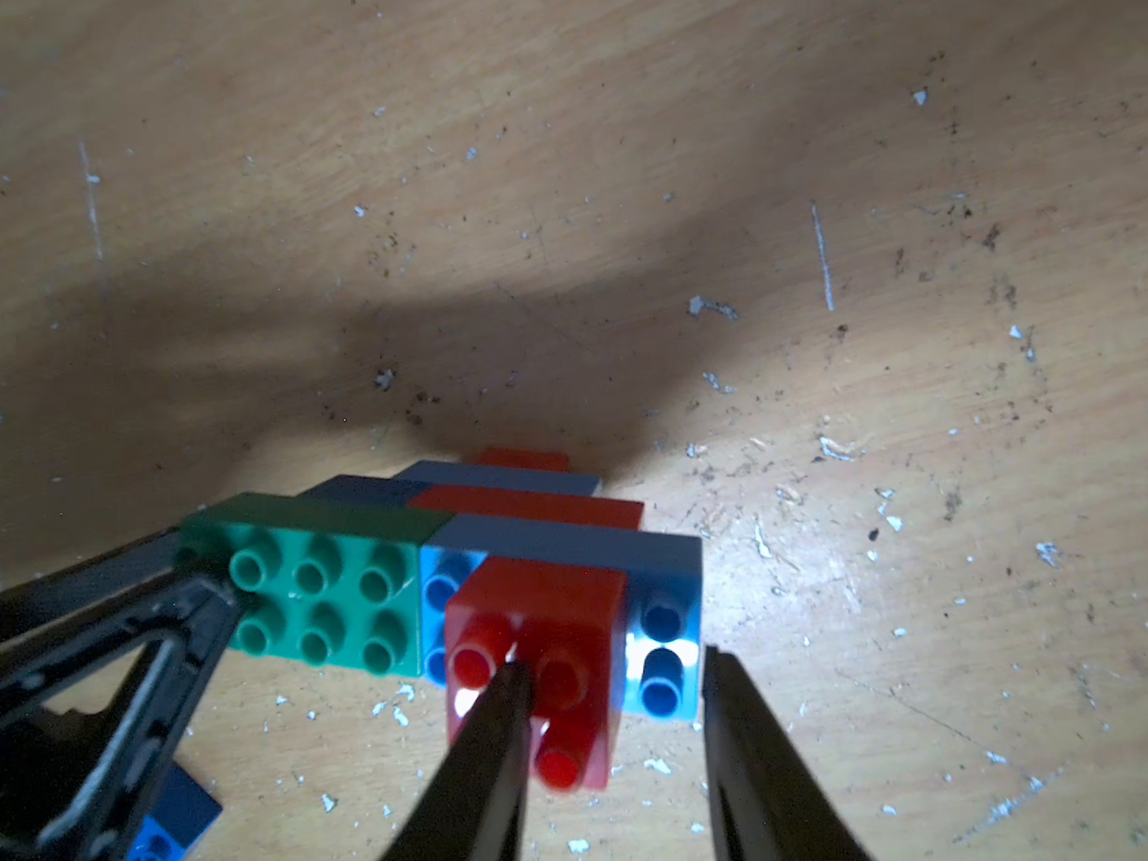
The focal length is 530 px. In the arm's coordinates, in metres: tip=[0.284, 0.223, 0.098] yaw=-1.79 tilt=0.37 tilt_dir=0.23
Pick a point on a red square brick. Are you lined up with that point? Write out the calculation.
Red square brick: at (544, 611)
Going straight down, the gripper lands at: (607, 686)
Offset right in the image: about -0.011 m
Offset up in the image: about 0.014 m
Image right, in the arm's axes = (cos(yaw), sin(yaw)) = (cos(-1.79), sin(-1.79)) = (-0.217, -0.976)
Image up, in the arm's axes = (-sin(yaw), cos(yaw)) = (0.976, -0.217)
Move = offset right * image right + offset up * image up = -0.011 * (-0.217, -0.976) + 0.014 * (0.976, -0.217) = (0.016, 0.008) m
New position = tip + move = (0.284, 0.223) + (0.016, 0.008) = (0.300, 0.231) m
Length of the move = sqrt(0.016^2 + 0.008^2) = 0.018 m
Lined up (within 0.02 m)? 0.018 < 0.02, so yes
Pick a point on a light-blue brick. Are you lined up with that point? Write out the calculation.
Light-blue brick: at (665, 627)
Going straight down, the gripper lands at: (607, 686)
Offset right in the image: about 0.009 m
Offset up in the image: about 0.004 m
Image right, in the arm's axes = (cos(yaw), sin(yaw)) = (cos(-1.79), sin(-1.79)) = (-0.217, -0.976)
Image up, in the arm's axes = (-sin(yaw), cos(yaw)) = (0.976, -0.217)
Move = offset right * image right + offset up * image up = 0.009 * (-0.217, -0.976) + 0.004 * (0.976, -0.217) = (0.002, -0.010) m
New position = tip + move = (0.284, 0.223) + (0.002, -0.010) = (0.286, 0.213) m
Length of the move = sqrt(0.002^2 + (-0.010)^2) = 0.010 m
Lined up (within 0.02 m)? 0.010 < 0.02, so yes
